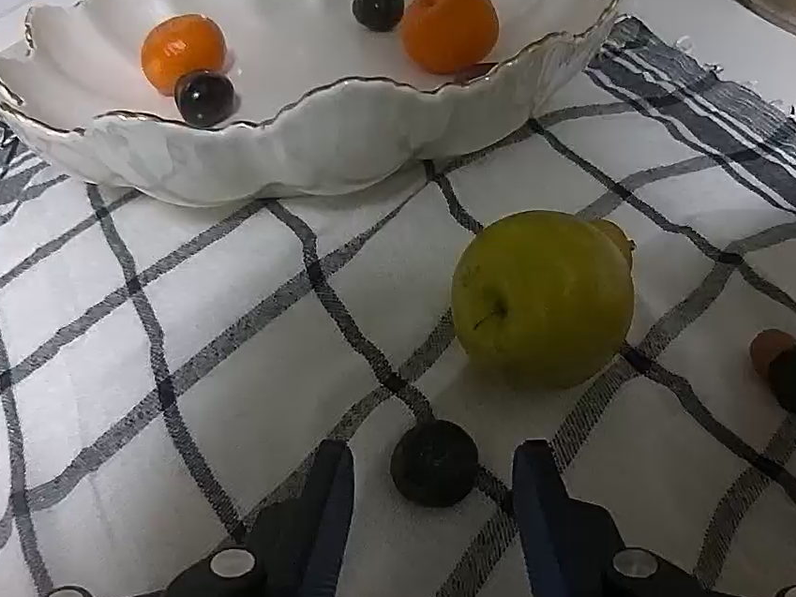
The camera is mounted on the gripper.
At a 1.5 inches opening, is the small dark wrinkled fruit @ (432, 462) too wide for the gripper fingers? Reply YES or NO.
NO
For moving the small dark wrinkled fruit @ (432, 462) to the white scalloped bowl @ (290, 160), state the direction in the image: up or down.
up
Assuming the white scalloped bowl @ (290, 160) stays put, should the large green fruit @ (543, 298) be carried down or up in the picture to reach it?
up
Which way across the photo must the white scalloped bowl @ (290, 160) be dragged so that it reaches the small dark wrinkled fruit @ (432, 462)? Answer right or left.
right
